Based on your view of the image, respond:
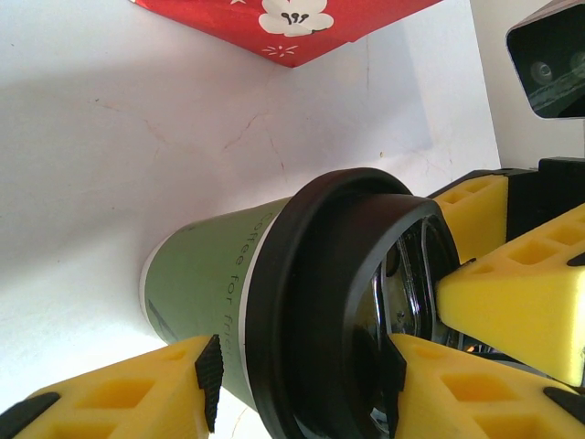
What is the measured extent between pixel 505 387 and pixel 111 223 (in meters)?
0.154

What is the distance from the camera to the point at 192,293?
0.382ft

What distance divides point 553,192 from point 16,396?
23.1 centimetres

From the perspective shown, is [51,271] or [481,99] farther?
[481,99]

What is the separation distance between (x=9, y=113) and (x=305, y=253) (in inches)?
5.13

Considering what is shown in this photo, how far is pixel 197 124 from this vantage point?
0.191m

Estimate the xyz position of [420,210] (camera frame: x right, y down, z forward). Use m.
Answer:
(0.033, -0.002, 0.093)

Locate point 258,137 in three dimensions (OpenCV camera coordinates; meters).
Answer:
(-0.021, -0.050, 0.220)

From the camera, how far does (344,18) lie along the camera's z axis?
0.568ft

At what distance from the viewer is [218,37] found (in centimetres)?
19.8

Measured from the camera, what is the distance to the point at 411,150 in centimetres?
35.5

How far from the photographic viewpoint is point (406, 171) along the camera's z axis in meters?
0.346

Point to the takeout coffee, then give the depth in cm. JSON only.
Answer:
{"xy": [211, 284], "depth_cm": 10.7}

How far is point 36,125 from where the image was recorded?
0.141 m

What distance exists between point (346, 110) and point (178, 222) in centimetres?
16.8

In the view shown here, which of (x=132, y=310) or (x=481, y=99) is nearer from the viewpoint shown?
(x=132, y=310)

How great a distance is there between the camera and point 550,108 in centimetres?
14.7

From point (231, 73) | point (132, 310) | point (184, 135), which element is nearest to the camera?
point (132, 310)
